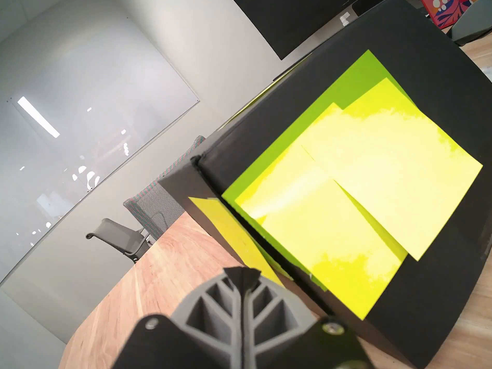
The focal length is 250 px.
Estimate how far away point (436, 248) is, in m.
0.118
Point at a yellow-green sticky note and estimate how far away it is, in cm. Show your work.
Pixel: (391, 157)
Endpoints: (343, 110), (451, 214)
Span in the image = √((451 − 343)² + (214 − 110)²) = 150 px
Real span ≈ 7.5 cm
Distance = focal length × real span / span in the image = 250 × 7.5 / 150 = 12.5 cm
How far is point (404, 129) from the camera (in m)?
0.128
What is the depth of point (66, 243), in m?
2.245
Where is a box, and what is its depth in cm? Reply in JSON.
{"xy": [419, 306], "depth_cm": 11.1}
